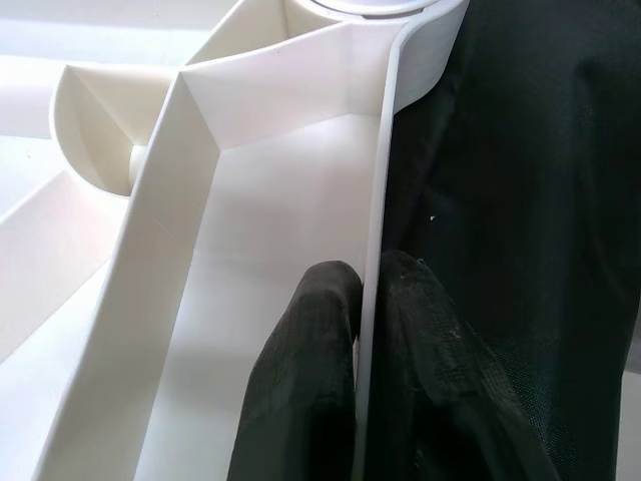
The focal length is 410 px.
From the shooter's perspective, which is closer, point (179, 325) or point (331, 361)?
point (331, 361)

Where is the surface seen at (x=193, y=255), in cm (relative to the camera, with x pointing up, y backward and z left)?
(-0.4, -14.7, 4.8)

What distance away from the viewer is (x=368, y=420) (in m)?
0.073

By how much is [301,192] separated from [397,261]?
79 millimetres

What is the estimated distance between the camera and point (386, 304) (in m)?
0.073

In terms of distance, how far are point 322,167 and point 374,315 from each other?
0.093 m

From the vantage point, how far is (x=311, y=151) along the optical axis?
160 mm

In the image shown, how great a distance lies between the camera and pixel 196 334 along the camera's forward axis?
0.133 metres

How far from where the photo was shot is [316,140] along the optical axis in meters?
0.162

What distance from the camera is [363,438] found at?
71 mm

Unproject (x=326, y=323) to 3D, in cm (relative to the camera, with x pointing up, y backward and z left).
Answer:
(-1.3, -6.5, 0.0)

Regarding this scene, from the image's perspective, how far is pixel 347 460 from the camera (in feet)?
0.204

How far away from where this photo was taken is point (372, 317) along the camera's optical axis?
0.244ft

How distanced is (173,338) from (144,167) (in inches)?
2.20

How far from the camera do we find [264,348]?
7.0cm

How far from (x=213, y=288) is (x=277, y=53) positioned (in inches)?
3.26

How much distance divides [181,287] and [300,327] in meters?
0.091

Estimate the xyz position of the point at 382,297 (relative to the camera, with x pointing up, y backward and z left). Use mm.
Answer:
(-10, -76, -10)
